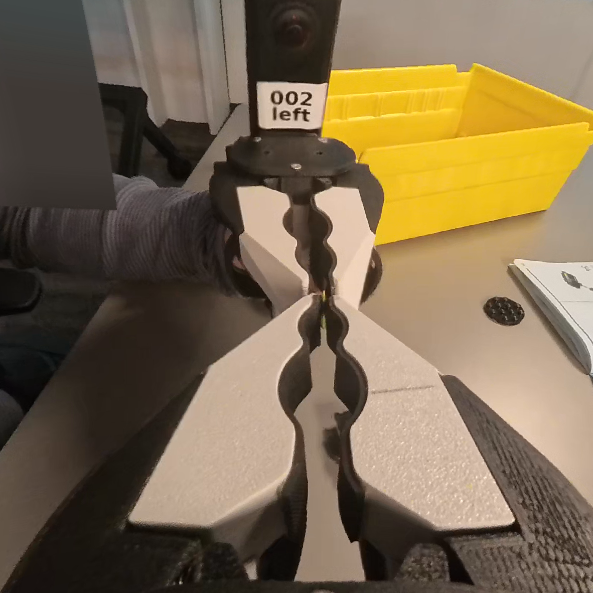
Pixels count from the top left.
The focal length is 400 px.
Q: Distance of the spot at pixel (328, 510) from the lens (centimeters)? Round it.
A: Approximately 21 cm.
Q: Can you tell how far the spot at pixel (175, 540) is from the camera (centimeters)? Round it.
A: The depth is 6 cm.
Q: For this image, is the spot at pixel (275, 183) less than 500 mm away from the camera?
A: Yes
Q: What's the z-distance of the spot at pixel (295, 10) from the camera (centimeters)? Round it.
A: The camera is 20 cm from the spot at pixel (295, 10).
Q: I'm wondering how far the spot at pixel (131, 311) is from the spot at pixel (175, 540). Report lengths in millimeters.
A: 288 mm or so.
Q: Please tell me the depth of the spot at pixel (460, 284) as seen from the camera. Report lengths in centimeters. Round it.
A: I'd estimate 36 cm.
